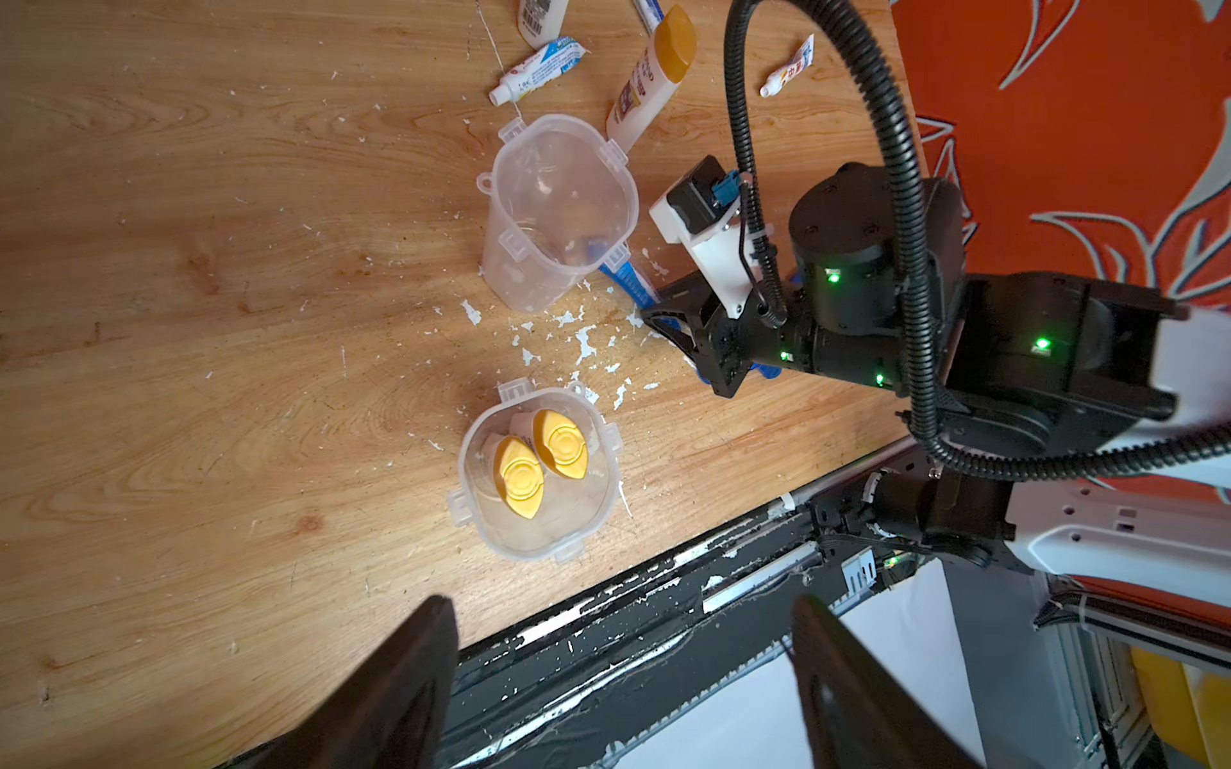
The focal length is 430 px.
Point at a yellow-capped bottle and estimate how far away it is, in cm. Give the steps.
Pixel: (549, 430)
Edge pixels: (528, 413), (587, 471)
Apparent size = sqrt((587 - 528)^2 + (471 - 413)^2) = 83 px
True size ≈ 4.5 cm
Distance = focal length * true size / apparent size = 430 * 4.5 / 83 = 23.3 cm
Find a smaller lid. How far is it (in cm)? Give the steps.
Pixel: (673, 36)
Edge pixels: (654, 31), (695, 55)
Apparent size = sqrt((695 - 654)^2 + (55 - 31)^2) = 48 px
True size ≈ 3.4 cm
Distance = focal length * true size / apparent size = 430 * 3.4 / 48 = 30.5 cm
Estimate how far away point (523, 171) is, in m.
0.25
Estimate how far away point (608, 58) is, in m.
0.41
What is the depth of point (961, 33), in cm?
58.6
